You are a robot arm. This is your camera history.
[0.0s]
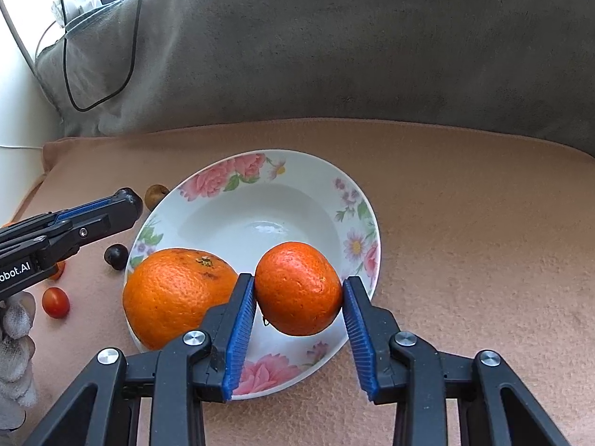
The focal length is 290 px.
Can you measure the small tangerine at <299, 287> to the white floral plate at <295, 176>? Around 0.123 m
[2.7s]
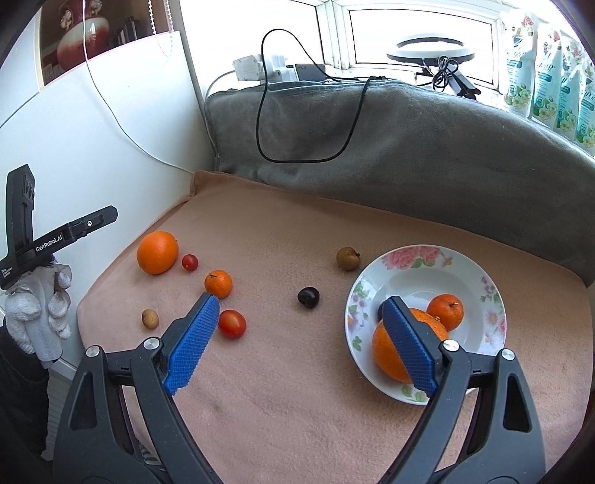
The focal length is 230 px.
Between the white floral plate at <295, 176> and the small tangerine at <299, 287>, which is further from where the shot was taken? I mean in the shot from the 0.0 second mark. The white floral plate
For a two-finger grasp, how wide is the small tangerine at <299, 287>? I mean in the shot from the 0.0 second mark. Around 0.034 m
